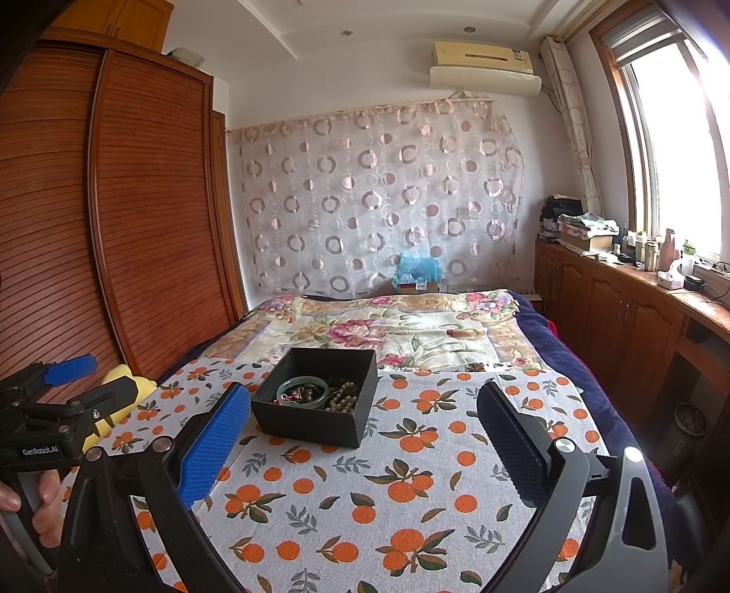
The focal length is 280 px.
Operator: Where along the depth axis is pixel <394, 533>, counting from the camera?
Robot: The distance from the camera to pixel <394, 533> comes out to 18.3cm.
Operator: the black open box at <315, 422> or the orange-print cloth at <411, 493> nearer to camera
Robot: Comparing how far the black open box at <315, 422> and the orange-print cloth at <411, 493> are from the camera, the nearer is the orange-print cloth.
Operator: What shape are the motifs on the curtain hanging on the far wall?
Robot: Circular rings
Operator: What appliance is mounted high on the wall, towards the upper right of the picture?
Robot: An air conditioner
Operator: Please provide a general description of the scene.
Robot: The photo shows a bedroom with a bed covered in patterned fabrics, on which a dark open box holding beads and a round object has been placed. A large wooden wardrobe stands on the left, while wooden cabinets topped with assorted items run beneath a bright window on the right. Gripper jaws are visible in the foreground, and part of a hand holding another device appears at the left edge.
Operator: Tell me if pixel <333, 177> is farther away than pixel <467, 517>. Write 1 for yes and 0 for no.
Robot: 1
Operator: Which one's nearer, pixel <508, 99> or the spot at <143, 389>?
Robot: Of pixel <508, 99> and the spot at <143, 389>, the camera is closer to the spot at <143, 389>.
